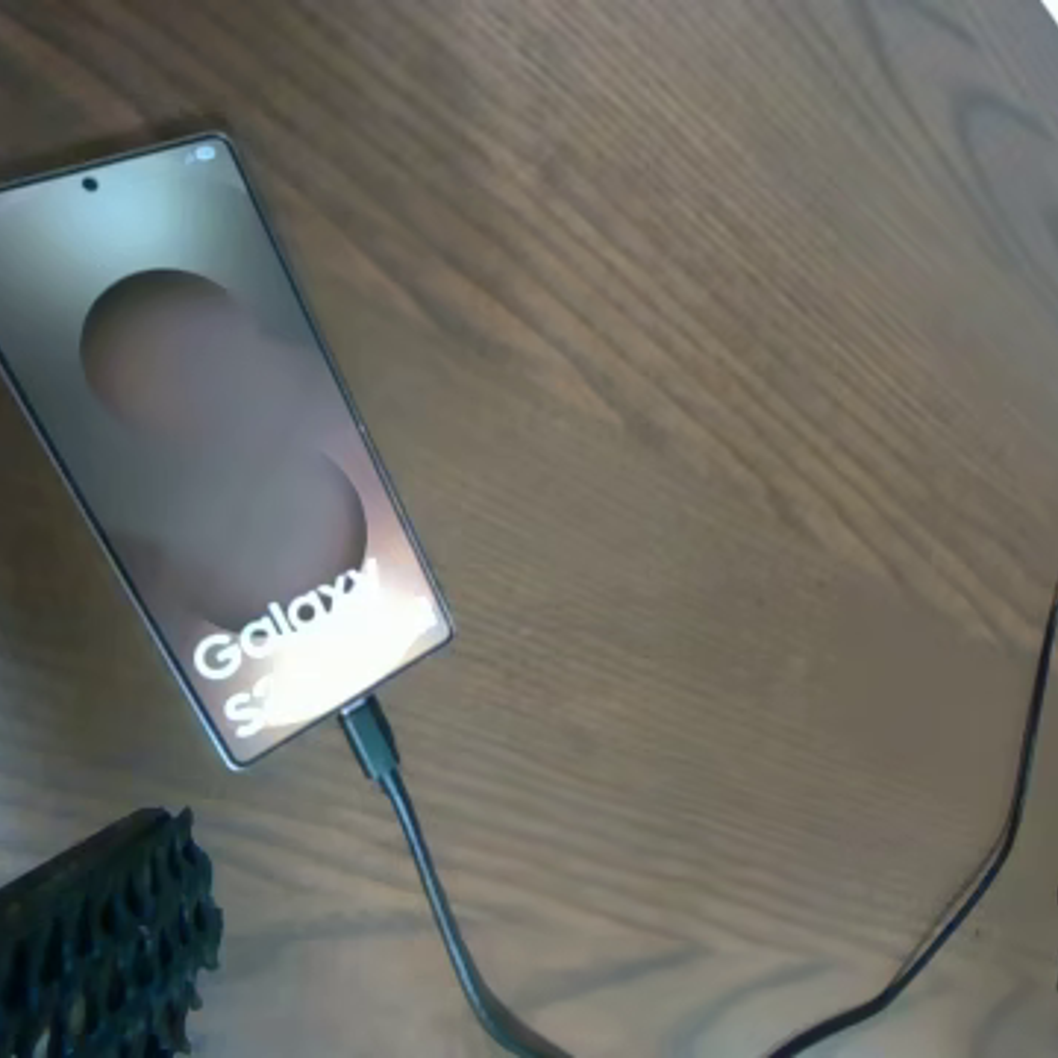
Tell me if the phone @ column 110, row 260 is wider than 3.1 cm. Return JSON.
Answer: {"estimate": true}
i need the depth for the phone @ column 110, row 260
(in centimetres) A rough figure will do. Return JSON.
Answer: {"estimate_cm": 24}
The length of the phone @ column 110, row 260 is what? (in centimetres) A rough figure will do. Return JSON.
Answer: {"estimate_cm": 16}
